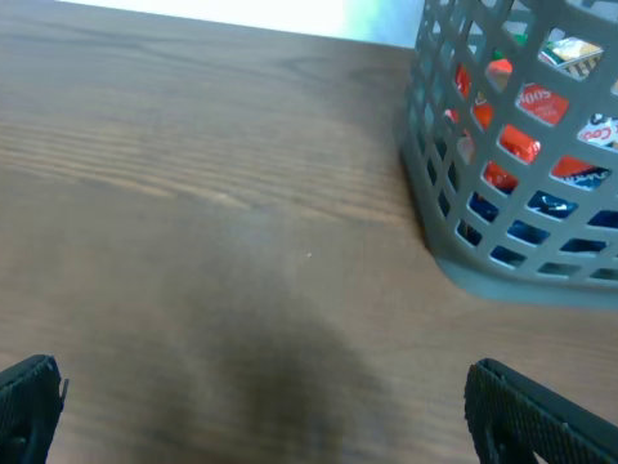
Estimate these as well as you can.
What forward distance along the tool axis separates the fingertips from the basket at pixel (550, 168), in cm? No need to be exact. Roughly 12 cm ahead of the tips.
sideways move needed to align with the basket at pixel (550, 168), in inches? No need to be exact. 5 in to the right, more or less.
